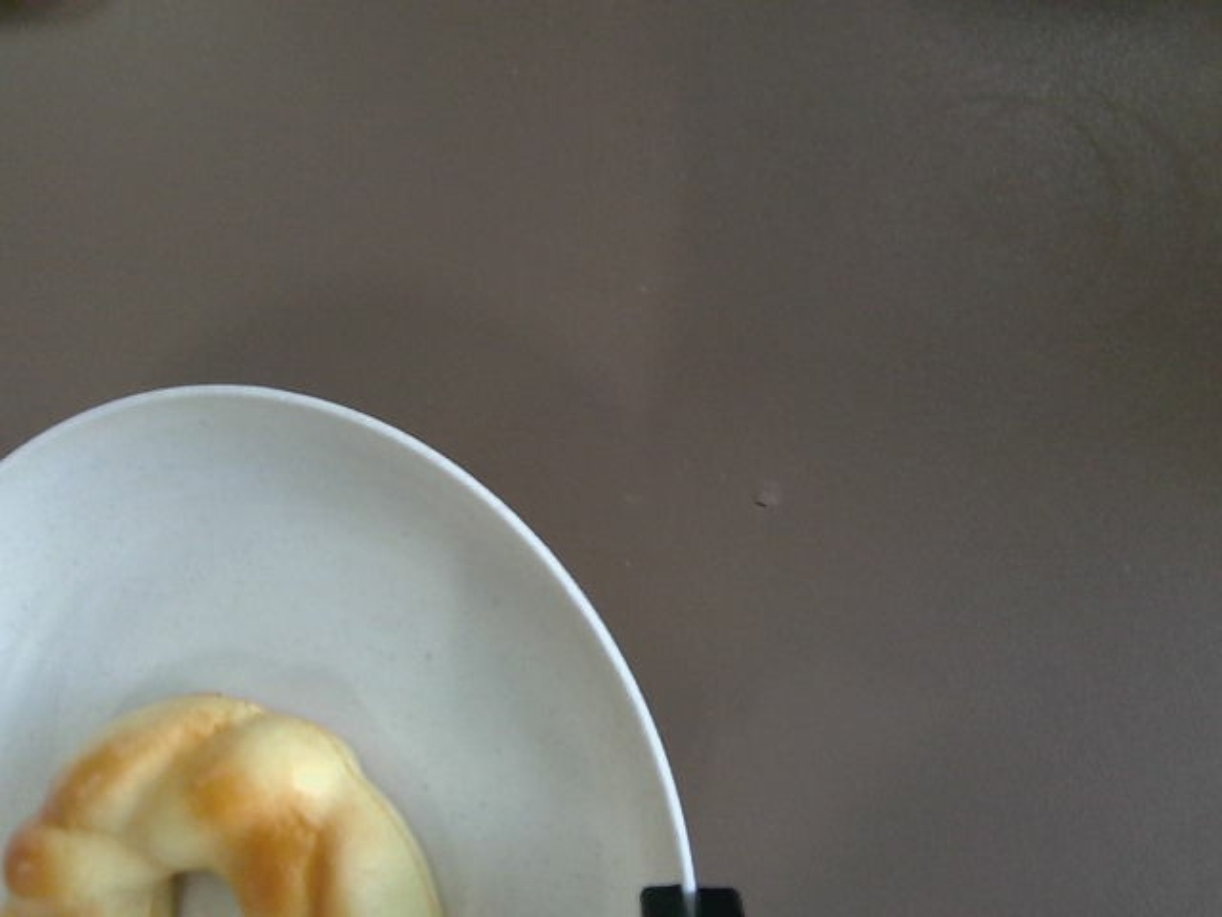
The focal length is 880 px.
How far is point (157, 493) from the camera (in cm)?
18.8
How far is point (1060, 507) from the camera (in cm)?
19.3
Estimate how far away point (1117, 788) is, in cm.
18.6
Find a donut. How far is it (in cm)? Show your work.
Location: (218, 784)
Edge pixels: (220, 696), (220, 875)
Span in pixels = 875 - 696 = 179 px
True span ≈ 3.6 cm
Distance = focal length · true span / span in pixels = 880 · 3.6 / 179 = 17.7 cm
